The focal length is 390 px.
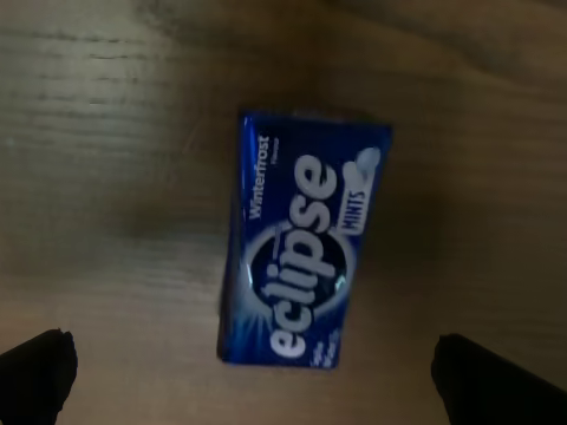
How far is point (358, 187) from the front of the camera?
9.8 centimetres

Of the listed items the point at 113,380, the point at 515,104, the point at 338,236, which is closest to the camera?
the point at 338,236

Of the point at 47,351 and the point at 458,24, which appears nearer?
the point at 47,351

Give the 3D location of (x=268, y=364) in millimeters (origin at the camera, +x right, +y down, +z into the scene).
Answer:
(-4, 45, 113)

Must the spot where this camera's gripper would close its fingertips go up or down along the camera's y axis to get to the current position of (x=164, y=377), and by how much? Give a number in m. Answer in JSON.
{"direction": "down", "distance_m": 0.032}

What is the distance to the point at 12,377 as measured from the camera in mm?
70

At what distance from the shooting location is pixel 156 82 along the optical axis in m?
0.11

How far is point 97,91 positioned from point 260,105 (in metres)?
0.05

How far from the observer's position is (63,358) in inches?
3.43

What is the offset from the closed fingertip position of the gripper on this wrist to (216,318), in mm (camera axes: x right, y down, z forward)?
(-18, 7, 39)

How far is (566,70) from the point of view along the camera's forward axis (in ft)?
0.39

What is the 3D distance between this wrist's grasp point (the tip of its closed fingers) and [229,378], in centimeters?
6.1

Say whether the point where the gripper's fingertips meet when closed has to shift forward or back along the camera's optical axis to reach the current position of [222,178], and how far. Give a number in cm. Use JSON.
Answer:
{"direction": "forward", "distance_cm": 2.2}

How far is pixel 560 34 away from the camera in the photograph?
0.381ft

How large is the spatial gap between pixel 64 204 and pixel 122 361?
64 millimetres

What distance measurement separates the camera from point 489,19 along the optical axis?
11.2cm

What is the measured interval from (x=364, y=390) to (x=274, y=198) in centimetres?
10.2

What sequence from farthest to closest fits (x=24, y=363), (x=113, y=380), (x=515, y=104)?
(x=113, y=380) > (x=515, y=104) > (x=24, y=363)

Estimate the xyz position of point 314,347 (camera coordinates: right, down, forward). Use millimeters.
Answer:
(9, 39, 113)

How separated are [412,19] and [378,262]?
76 mm

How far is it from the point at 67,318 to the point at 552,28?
17.8 centimetres

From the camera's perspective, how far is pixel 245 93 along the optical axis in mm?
113

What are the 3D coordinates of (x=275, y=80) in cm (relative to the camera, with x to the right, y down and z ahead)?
(-0.2, -3.8, 11.2)

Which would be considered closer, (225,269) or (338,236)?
(338,236)

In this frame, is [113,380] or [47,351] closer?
[47,351]

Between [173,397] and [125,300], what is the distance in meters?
0.05

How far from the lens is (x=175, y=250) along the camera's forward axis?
12.7 centimetres
